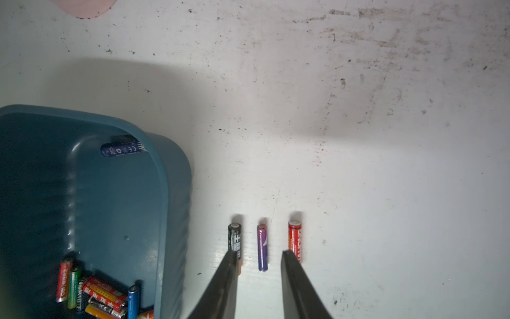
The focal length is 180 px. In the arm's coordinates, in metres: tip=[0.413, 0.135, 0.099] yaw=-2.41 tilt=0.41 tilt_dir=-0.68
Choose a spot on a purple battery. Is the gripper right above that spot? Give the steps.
Purple battery: at (261, 228)
Going straight down, the gripper lands at: (262, 204)
Error right in the picture ≈ -0.001 m
Error up in the picture ≈ -0.021 m
Picture right, in the arm's axes = (cos(yaw), sin(yaw)) = (cos(-2.41), sin(-2.41)) = (-0.744, -0.668)
Picture up, in the arm's axes = (-sin(yaw), cos(yaw)) = (0.668, -0.744)
Move = error right × picture right + error up × picture up = -0.001 × (-0.744, -0.668) + (-0.021) × (0.668, -0.744) = (-0.013, 0.016) m
Target = tip + move = (0.413, 0.135) + (-0.013, 0.016) = (0.400, 0.151) m
Distance to move = √((-0.013)² + 0.016²) = 0.021 m
Lined up (within 0.02 m)? 0.021 ≥ 0.02, so no
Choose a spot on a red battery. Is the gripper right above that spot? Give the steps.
Red battery: at (66, 264)
Going straight down, the gripper lands at: (262, 204)
Error right in the picture ≈ -0.218 m
Error up in the picture ≈ -0.066 m
Picture right, in the arm's axes = (cos(yaw), sin(yaw)) = (cos(-2.41), sin(-2.41)) = (-0.744, -0.668)
Picture up, in the arm's axes = (-sin(yaw), cos(yaw)) = (0.668, -0.744)
Move = error right × picture right + error up × picture up = -0.218 × (-0.744, -0.668) + (-0.066) × (0.668, -0.744) = (0.118, 0.195) m
Target = tip + move = (0.413, 0.135) + (0.118, 0.195) = (0.531, 0.330) m
Distance to move = √(0.118² + 0.195²) = 0.228 m
Lined up (within 0.02 m)? 0.228 ≥ 0.02, so no
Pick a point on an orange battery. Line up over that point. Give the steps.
Orange battery: at (91, 309)
Going straight down, the gripper lands at: (262, 204)
Error right in the picture ≈ -0.191 m
Error up in the picture ≈ -0.114 m
Picture right, in the arm's axes = (cos(yaw), sin(yaw)) = (cos(-2.41), sin(-2.41)) = (-0.744, -0.668)
Picture up, in the arm's axes = (-sin(yaw), cos(yaw)) = (0.668, -0.744)
Move = error right × picture right + error up × picture up = -0.191 × (-0.744, -0.668) + (-0.114) × (0.668, -0.744) = (0.066, 0.212) m
Target = tip + move = (0.413, 0.135) + (0.066, 0.212) = (0.479, 0.347) m
Distance to move = √(0.066² + 0.212²) = 0.222 m
Lined up already (within 0.02 m)? 0.222 ≥ 0.02, so no
